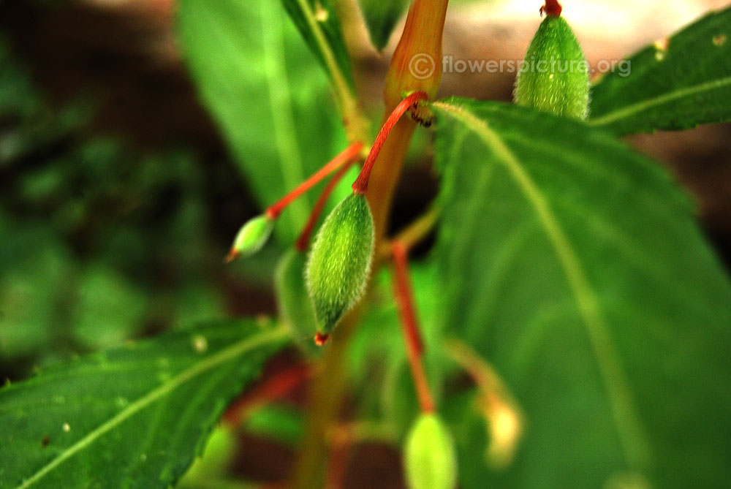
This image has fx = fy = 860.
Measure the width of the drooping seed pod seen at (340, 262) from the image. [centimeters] The drooping seed pod seen at (340, 262): about 0.7 centimeters.
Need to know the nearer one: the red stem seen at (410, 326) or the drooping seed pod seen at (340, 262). The drooping seed pod is closer.
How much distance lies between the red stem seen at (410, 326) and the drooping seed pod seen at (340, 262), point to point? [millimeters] approx 29 millimeters
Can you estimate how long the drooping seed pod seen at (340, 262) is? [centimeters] About 1.6 centimeters, I think.
